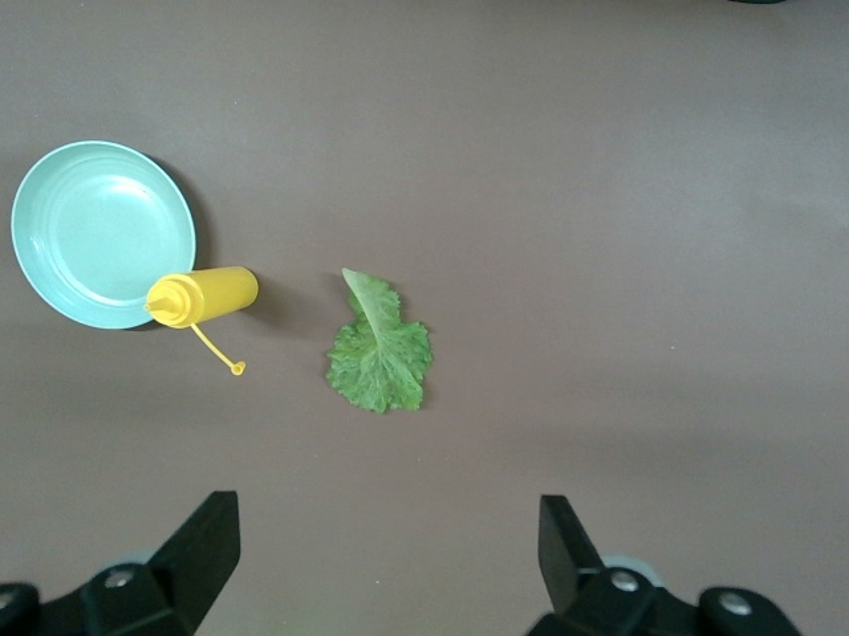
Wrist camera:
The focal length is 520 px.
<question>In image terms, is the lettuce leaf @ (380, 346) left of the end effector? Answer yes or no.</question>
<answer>yes</answer>
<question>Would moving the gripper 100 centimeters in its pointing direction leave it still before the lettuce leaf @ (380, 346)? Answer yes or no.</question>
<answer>no</answer>
